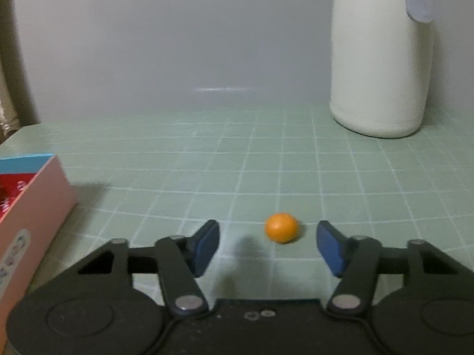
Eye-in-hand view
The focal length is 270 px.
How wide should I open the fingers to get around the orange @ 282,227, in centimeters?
2.3 cm

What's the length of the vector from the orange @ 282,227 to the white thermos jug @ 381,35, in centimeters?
21.8 cm

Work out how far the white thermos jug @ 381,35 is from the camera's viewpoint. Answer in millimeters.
239 mm

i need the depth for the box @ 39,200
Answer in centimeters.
17.1 cm

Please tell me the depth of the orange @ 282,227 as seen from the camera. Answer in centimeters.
17.9 cm

